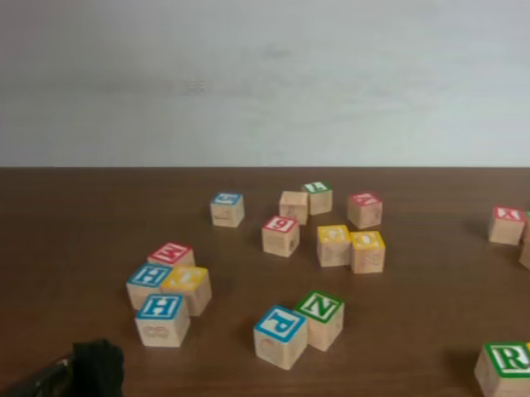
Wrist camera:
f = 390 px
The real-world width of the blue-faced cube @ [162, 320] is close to 4.1 cm.
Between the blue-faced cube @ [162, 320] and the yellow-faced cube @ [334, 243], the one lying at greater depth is the yellow-faced cube.
